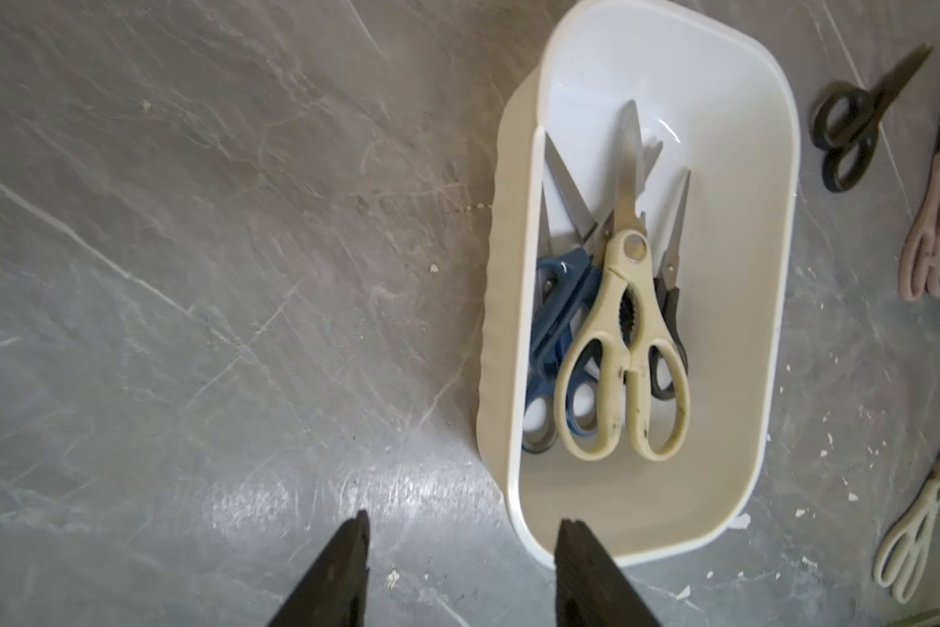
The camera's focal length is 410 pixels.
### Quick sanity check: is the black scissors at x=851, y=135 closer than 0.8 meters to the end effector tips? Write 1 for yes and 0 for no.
1

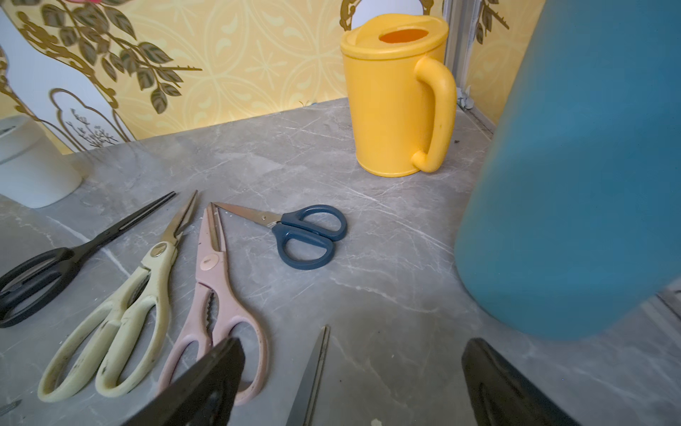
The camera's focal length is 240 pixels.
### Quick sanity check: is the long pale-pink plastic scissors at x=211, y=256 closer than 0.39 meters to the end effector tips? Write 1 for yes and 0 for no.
1

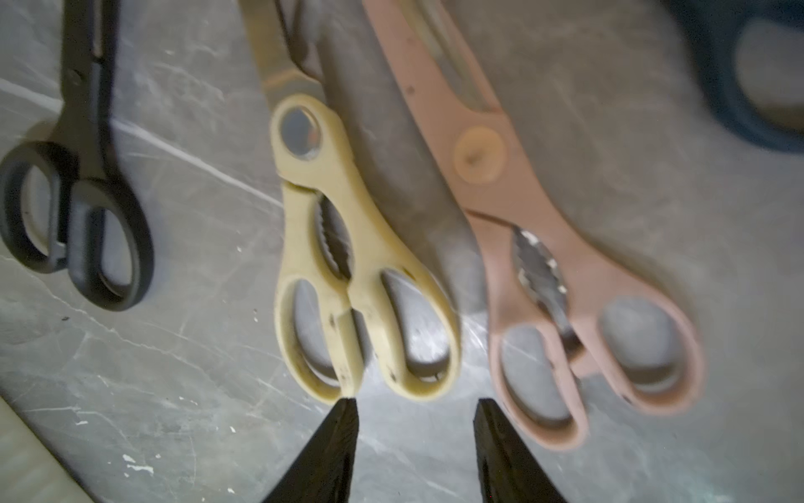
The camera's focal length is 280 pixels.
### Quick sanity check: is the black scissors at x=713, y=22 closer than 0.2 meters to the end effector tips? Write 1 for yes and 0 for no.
1

